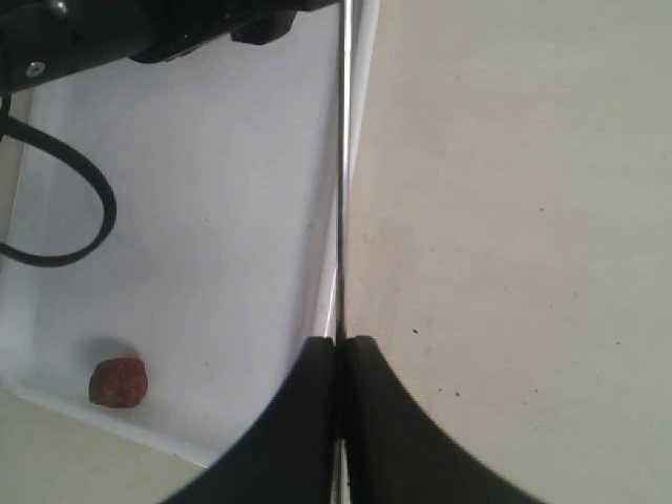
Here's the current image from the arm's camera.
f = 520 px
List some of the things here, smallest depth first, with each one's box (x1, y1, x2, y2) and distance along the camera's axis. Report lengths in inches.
dark red lump: [88, 357, 148, 408]; 9.2 in
white tray: [0, 6, 338, 465]; 9.4 in

